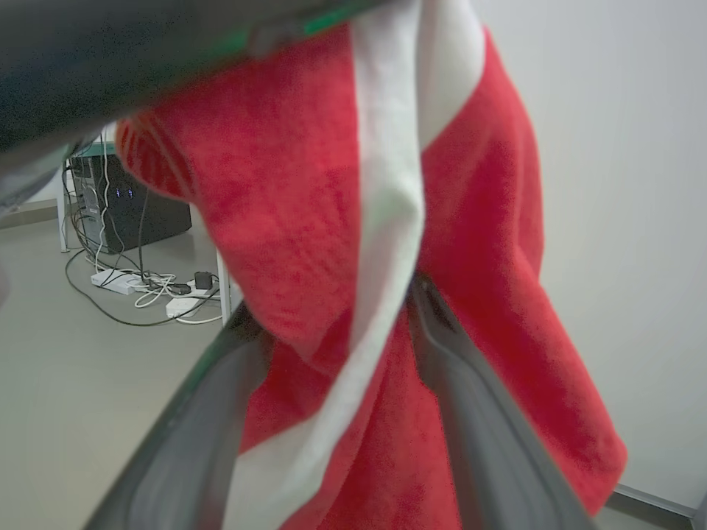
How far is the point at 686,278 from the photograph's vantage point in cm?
46.6

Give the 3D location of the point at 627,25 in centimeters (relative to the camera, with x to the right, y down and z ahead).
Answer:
(32.7, -28.6, 41.6)

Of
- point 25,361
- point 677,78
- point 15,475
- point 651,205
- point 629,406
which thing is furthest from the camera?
point 25,361

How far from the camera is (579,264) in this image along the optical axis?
521 mm

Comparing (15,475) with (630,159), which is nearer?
(630,159)

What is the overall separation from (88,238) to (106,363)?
955mm

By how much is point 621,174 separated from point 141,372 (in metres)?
1.082

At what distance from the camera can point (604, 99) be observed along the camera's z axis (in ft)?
1.476

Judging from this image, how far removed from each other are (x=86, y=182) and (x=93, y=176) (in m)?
0.070

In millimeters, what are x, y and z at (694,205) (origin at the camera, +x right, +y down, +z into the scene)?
(424, -75, 440)

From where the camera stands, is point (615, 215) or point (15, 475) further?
point (15, 475)

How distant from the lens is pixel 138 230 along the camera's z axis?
5.692 ft

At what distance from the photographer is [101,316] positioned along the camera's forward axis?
116.5 centimetres

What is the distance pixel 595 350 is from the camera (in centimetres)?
54.6

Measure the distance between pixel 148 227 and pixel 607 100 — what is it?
1.929 m

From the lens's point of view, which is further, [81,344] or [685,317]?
[81,344]

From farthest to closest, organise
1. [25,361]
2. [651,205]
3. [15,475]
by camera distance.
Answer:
1. [25,361]
2. [15,475]
3. [651,205]

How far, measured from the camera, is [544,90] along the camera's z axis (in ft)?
1.566

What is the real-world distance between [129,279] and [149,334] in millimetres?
440

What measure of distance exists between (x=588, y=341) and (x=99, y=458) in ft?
2.948

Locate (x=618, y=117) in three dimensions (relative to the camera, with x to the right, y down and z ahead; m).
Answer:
(0.334, -0.186, 0.449)

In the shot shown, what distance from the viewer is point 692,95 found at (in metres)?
0.408

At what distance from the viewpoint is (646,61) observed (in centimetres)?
41.8
